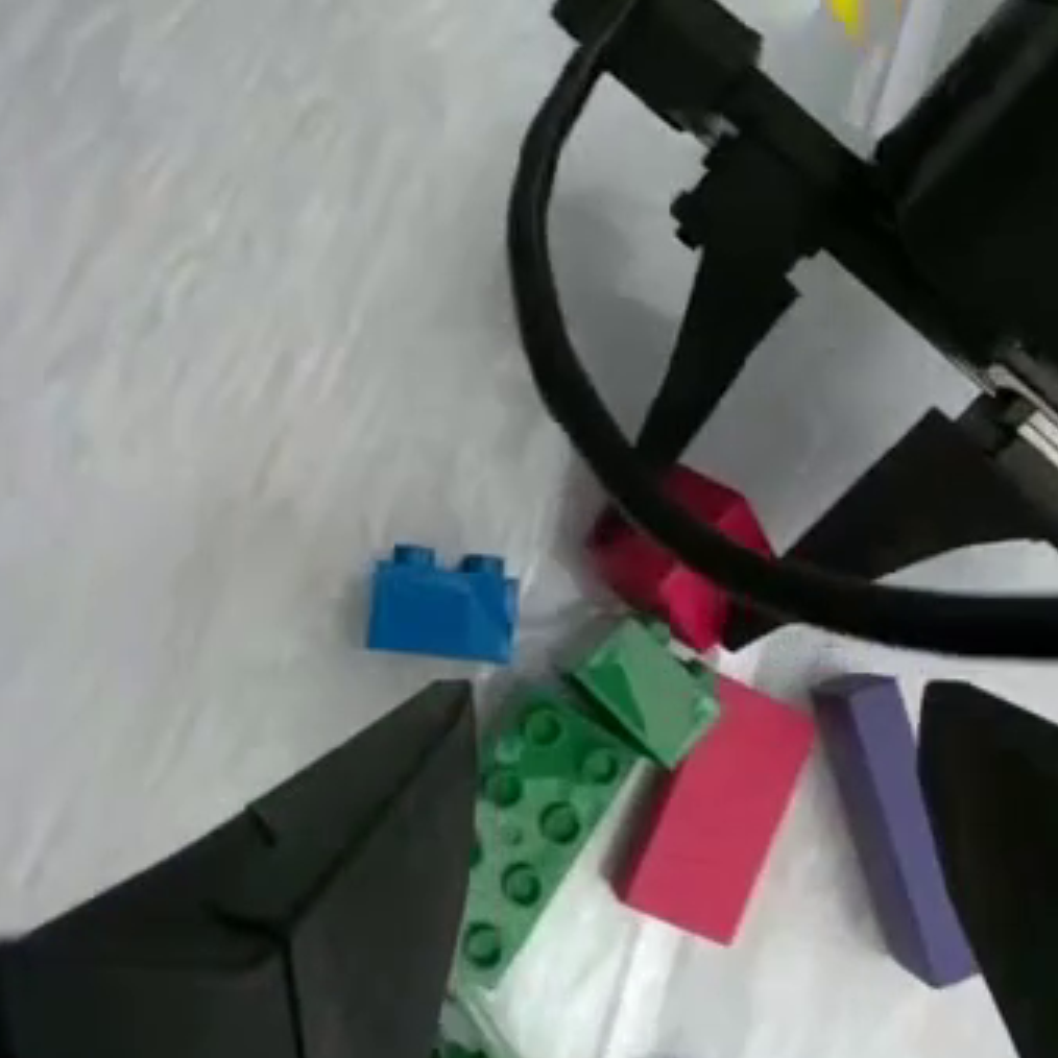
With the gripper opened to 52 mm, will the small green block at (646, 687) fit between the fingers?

Yep.

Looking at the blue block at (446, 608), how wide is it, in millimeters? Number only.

19

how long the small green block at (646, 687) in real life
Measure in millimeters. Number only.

32

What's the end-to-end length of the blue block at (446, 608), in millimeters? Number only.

31

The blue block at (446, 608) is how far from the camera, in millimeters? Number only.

223

